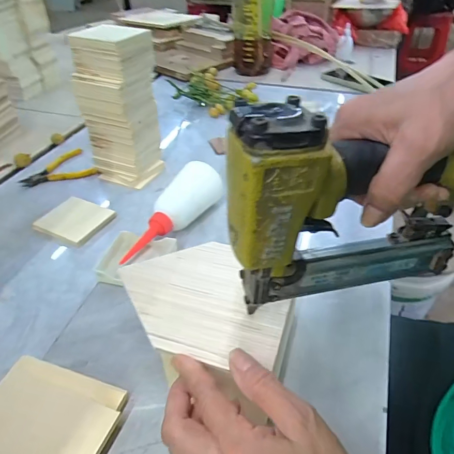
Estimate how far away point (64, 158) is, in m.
0.608
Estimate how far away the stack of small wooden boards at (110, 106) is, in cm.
54.9
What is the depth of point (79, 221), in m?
0.506
